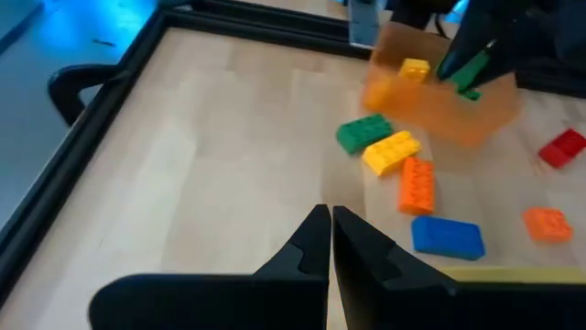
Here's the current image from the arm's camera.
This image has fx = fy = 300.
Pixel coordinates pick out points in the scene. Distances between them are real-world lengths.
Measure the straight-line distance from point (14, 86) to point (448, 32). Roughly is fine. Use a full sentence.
The vector from point (14, 86) to point (448, 32) has a length of 190 cm.
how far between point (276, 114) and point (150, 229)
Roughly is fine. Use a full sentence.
The straight-line distance between point (276, 114) and point (150, 229) is 20 cm.
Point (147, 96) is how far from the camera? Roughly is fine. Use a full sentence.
From the viewpoint of this photo, point (147, 96) is 36 cm away.
